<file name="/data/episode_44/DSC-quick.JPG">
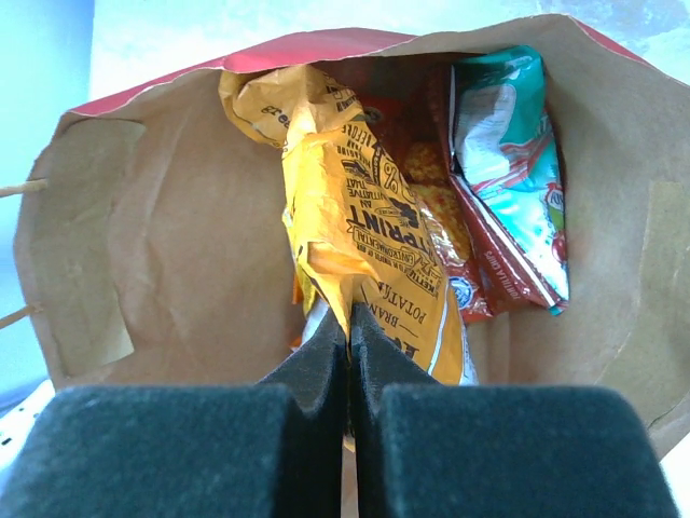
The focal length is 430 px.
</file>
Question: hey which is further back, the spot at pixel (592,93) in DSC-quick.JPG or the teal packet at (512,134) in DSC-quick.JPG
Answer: teal packet at (512,134) in DSC-quick.JPG

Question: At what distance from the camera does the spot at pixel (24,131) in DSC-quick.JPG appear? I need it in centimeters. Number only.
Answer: 55.4

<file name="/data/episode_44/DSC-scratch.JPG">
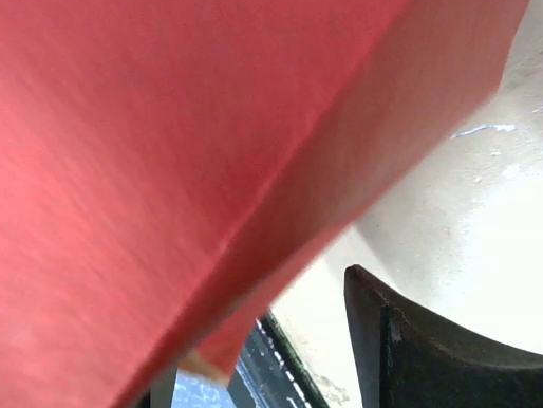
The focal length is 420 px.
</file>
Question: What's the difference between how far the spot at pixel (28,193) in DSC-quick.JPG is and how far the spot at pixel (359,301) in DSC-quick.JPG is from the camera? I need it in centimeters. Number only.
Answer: 5.2

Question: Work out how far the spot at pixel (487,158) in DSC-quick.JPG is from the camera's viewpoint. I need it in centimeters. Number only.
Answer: 24.0

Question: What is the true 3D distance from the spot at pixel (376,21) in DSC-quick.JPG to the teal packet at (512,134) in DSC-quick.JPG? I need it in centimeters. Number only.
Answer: 20.3

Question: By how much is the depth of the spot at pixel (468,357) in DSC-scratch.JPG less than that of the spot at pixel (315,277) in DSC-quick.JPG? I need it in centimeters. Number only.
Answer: 7.6

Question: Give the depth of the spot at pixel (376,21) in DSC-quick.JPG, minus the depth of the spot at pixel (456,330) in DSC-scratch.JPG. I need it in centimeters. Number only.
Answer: 28.2

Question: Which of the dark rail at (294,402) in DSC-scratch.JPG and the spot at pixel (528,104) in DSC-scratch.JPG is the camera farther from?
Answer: dark rail at (294,402) in DSC-scratch.JPG

